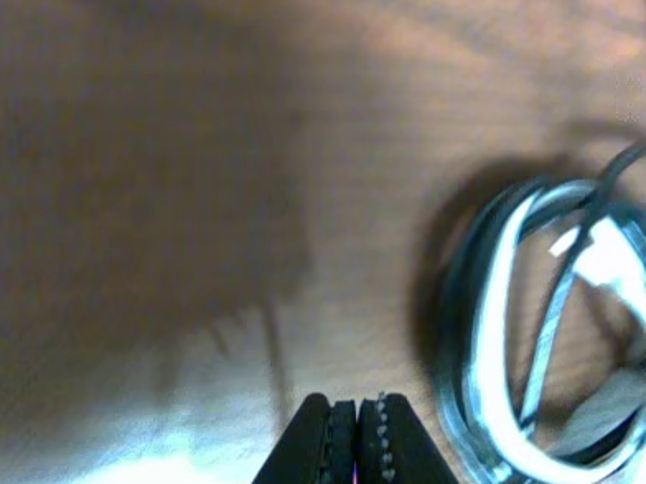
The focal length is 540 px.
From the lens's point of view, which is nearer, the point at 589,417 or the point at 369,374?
the point at 369,374

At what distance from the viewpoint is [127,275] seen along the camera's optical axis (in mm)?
109

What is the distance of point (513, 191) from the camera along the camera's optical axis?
0.140 metres

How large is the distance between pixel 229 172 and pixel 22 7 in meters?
0.047

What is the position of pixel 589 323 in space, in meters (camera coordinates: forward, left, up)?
(0.162, -0.083, -0.026)

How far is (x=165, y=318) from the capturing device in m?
0.113

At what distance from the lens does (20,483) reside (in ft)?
0.343

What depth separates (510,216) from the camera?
0.440 feet

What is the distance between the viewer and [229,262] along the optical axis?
11.7 cm

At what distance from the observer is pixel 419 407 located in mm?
139

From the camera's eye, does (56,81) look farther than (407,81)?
No

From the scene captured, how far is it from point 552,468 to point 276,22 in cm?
12.9

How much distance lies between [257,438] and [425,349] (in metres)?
0.047

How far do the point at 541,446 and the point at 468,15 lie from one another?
4.96 inches

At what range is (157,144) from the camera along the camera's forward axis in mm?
109

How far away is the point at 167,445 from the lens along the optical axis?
0.114 metres

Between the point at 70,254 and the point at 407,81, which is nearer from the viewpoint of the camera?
the point at 70,254

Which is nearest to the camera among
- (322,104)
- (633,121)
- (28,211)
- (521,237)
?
(28,211)

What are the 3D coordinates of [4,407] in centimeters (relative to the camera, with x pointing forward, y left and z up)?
(10.3, 5.9, -3.1)

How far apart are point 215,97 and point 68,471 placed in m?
0.080

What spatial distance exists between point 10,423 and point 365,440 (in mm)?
68

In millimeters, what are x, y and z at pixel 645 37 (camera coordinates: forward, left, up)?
(163, -103, 66)

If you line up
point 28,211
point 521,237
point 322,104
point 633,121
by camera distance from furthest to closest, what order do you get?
point 633,121
point 521,237
point 322,104
point 28,211
